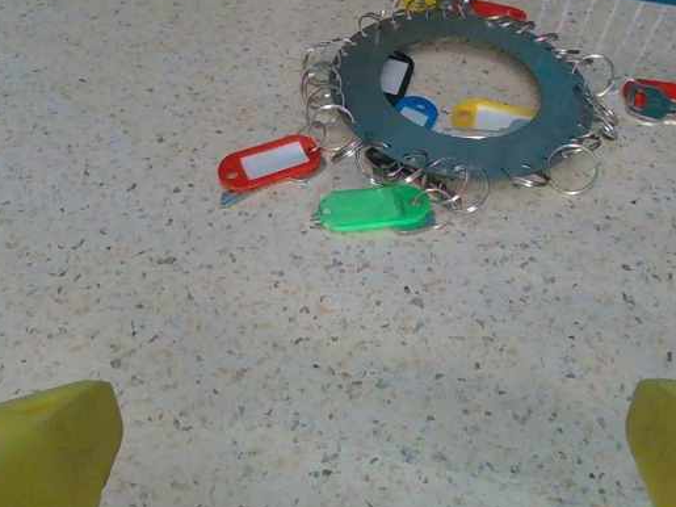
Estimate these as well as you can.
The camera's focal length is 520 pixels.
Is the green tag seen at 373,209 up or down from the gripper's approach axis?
down
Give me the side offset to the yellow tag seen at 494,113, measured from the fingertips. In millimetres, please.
right by 65 millimetres
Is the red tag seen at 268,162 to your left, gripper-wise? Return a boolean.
true
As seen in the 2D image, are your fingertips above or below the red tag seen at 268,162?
below
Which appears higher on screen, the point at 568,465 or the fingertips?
the fingertips
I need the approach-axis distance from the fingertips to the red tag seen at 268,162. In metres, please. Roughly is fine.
0.16 metres
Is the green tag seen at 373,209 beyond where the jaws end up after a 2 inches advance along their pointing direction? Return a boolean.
true
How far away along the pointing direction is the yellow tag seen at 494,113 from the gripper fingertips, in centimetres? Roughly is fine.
19 centimetres
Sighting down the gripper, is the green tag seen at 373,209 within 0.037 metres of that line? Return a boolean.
true
